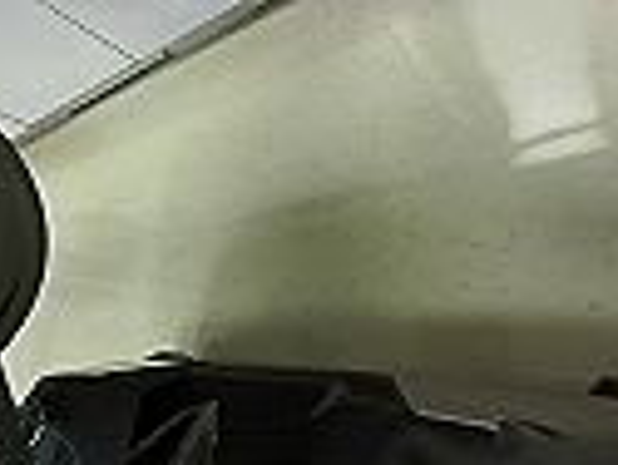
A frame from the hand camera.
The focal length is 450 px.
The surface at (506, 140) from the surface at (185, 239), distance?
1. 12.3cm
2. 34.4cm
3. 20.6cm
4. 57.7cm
4. 57.7cm
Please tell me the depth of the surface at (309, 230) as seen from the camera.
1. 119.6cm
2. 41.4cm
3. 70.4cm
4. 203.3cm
3. 70.4cm
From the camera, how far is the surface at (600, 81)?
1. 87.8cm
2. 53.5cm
2. 53.5cm
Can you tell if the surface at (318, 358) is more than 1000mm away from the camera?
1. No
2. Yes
1. No
